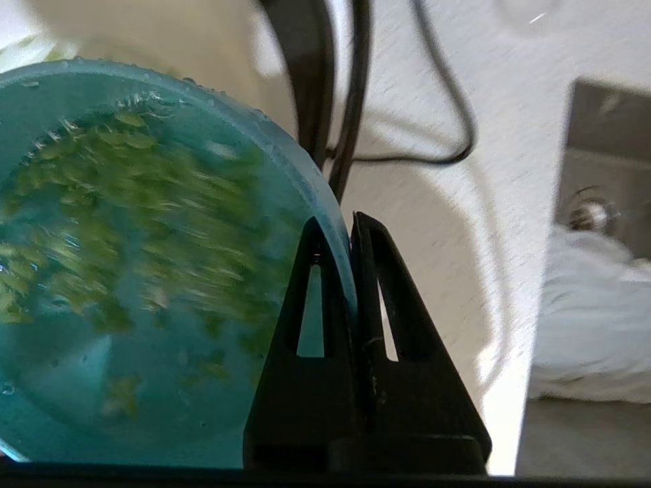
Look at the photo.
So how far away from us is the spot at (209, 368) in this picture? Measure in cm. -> 15.6
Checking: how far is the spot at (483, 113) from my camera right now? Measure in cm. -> 42.9
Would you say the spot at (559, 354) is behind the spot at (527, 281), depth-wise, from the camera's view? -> Yes
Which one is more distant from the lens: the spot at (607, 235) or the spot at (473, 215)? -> spot at (607, 235)
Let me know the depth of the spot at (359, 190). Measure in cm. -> 40.4
